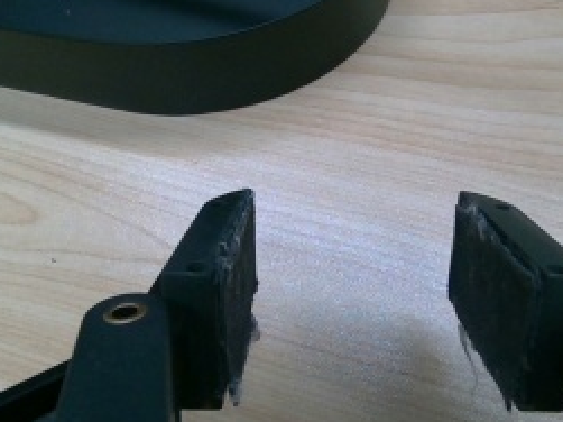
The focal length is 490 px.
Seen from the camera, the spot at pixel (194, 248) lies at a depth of 7.8 cm.
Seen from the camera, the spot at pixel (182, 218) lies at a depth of 14.4 cm.
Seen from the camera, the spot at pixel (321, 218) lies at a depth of 13.9 cm.
